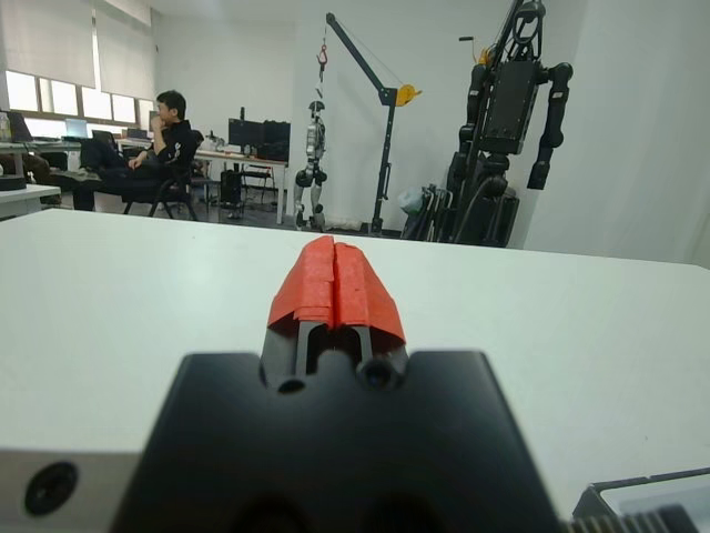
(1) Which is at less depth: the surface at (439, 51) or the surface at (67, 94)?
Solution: The surface at (439, 51).
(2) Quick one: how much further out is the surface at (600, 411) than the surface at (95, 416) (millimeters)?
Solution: 56 millimetres.
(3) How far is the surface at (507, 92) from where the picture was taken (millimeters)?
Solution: 1261 millimetres.
